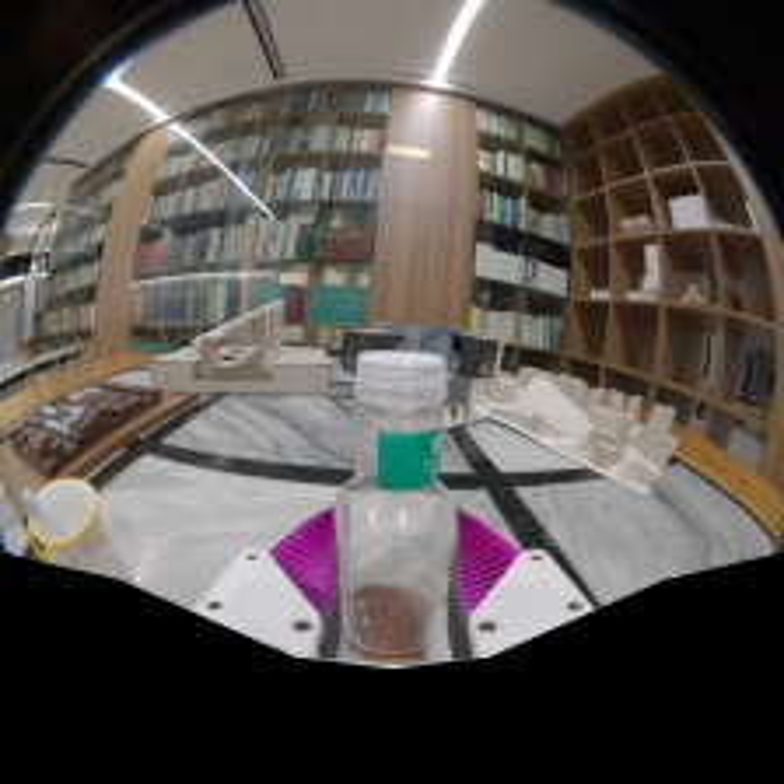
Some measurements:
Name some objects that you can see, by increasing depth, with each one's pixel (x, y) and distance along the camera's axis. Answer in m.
white architectural model: [600, 456]; 0.499 m
white architectural model: [239, 355]; 0.796 m
wooden bookshelf: [257, 197]; 1.899 m
wooden bookshelf: [519, 159]; 1.935 m

